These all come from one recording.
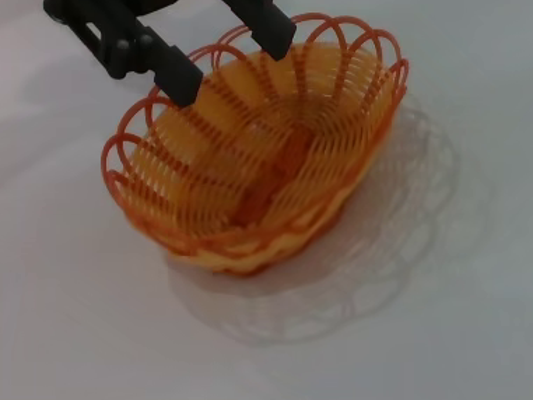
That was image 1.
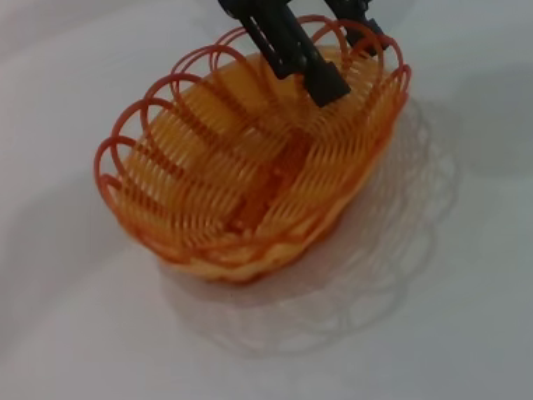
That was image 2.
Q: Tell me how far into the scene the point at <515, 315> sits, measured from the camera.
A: Its depth is about 32.2 centimetres.
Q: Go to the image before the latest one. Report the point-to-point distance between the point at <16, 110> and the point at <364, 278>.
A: They're about 27.3 centimetres apart.
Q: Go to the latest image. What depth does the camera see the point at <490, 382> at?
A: That's 30.0 centimetres.
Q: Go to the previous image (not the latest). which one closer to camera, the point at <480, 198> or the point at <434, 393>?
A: The point at <434, 393>.
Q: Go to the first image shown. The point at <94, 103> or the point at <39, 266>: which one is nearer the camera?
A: Closer: the point at <39, 266>
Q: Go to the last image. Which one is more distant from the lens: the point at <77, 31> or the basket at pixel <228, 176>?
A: I'd go with the point at <77, 31>.
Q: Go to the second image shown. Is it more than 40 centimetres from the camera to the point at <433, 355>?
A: Nope.
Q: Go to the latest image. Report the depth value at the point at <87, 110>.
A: Approximately 49.5 centimetres.
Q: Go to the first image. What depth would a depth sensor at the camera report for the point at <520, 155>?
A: About 40.1 centimetres from the camera.
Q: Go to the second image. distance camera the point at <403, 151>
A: 41.5 centimetres, roughly.
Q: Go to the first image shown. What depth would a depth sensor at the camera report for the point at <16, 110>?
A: About 52.9 centimetres from the camera.
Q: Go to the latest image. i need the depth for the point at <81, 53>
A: Somewhere near 55.4 centimetres.
